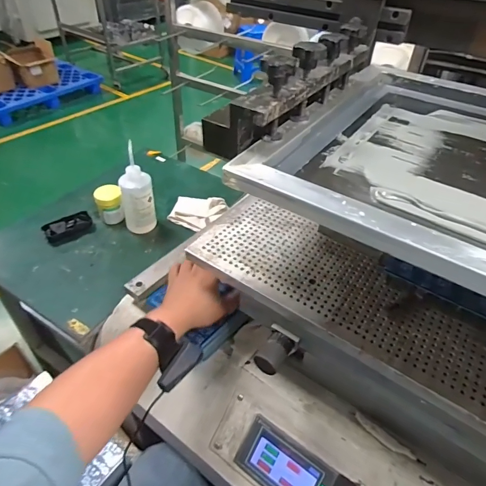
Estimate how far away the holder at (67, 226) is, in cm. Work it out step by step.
Edge pixels: (45, 237), (92, 219)
True size ≈ 12.1 cm
Apparent size = √((92 − 45)² + (237 − 219)²) = 50 px
Focal length ≈ 370 px
Distance from the camera = focal length × true size / apparent size = 370 × 12.1 / 50 = 89.5 cm
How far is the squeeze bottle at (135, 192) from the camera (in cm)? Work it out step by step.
Edge pixels: (128, 140), (146, 233)
True size ≈ 22.3 cm
Apparent size = √((146 − 128)² + (233 − 140)²) = 95 px
Distance from the camera = focal length × true size / apparent size = 370 × 22.3 / 95 = 86.9 cm
